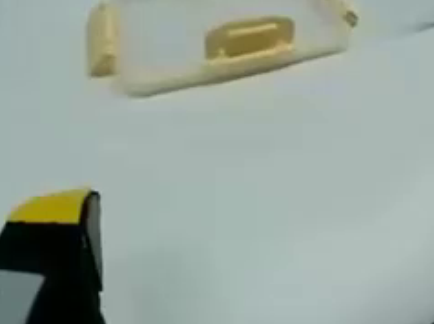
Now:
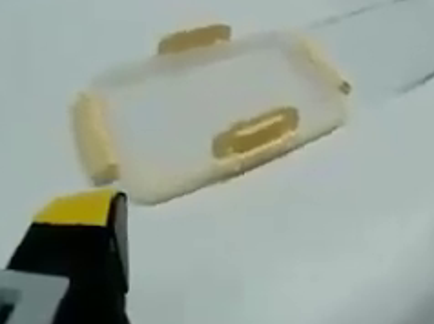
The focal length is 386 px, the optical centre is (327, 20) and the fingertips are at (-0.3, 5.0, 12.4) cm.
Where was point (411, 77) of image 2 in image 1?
[426, 18]
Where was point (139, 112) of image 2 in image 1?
[148, 22]
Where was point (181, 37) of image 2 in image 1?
out of view
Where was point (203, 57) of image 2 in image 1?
out of view
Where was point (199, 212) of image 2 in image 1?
[187, 107]
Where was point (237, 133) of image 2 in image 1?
[229, 33]
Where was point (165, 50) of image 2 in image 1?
out of view
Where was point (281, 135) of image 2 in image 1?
[276, 45]
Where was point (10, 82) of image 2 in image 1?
out of view
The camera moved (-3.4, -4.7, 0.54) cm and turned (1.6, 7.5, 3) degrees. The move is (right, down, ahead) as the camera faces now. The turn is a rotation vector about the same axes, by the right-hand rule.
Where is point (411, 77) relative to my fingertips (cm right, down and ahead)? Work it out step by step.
In image 1: (426, 18)
Lens distortion: small
With the camera's turn undone = (426, 18) rotated by (-1.6, -7.5, -3) degrees = (374, 25)
Shift in y = 25 - 77 = -52 px
Pixels from centre = 25 - 20 = 5 px
Depth = (focal length * move down - pixels from centre * move ahead) / shift = (386 * (-4.7) - 5 * 0.54) / (-52) = (-1814.2 - 2.7) / (-52) = -1816.9 / (-52) = 34.9 cm
Right of the camera ≈ 7.8 cm
Down from the camera ≈ 5.3 cm
Offset = (right, down, depth) - fingertips = (7.8, 5.3, 34.9) - (-0.3, 5.0, 12.4) = (8.1, 0.3, 22.5) cm
Between the fingers? no
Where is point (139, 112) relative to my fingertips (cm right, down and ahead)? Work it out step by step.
In image 1: (148, 22)
Lens distortion: too large to triangulate
Depth by eye ≈ 24.0 cm
Right of the camera ≈ -13.0 cm
Down from the camera ≈ 6.4 cm
Offset = (right, down, depth) - fingertips = (-13.0, 6.4, 24.0) - (-0.3, 5.0, 12.4) = (-12.7, 1.4, 11.6) cm
Between the fingers? no
